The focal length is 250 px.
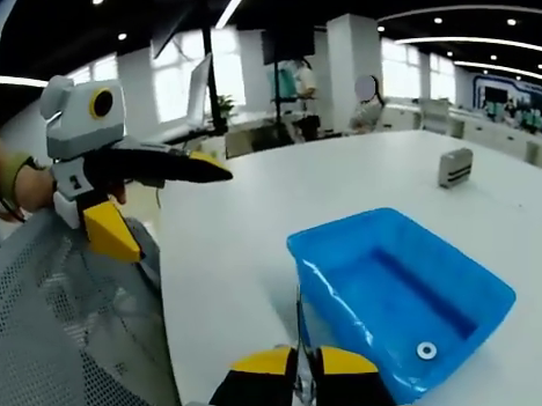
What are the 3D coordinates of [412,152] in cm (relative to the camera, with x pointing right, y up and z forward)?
(41.8, 16.5, 63.7)

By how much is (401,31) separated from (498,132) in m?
3.707

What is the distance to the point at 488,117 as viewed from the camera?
11.412ft

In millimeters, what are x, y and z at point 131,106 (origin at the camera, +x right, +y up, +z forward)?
(-2445, 1703, 3520)

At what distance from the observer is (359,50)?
3357 mm

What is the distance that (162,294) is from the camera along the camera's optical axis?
24.0cm

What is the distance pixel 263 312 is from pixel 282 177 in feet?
1.178

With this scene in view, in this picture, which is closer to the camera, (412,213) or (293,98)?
(412,213)

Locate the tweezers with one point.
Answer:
(300, 332)

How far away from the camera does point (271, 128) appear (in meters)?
2.756

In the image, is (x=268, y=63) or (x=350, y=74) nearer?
(x=268, y=63)

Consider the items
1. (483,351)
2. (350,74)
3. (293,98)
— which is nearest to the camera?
(483,351)

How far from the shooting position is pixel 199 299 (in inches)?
9.05

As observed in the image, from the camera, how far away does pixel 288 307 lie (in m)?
0.205

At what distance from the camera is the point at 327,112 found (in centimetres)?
461.4

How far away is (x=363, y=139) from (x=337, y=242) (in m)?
0.717

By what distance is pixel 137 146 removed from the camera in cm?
21.8

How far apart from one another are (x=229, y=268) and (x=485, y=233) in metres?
0.350
